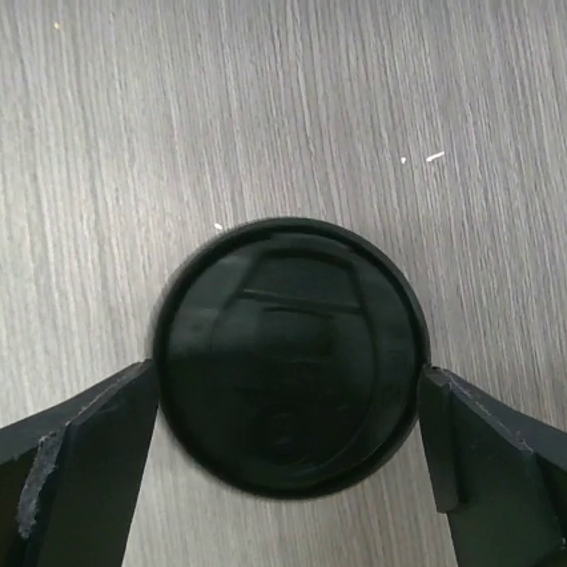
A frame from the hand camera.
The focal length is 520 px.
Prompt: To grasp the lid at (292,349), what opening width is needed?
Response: 80 millimetres

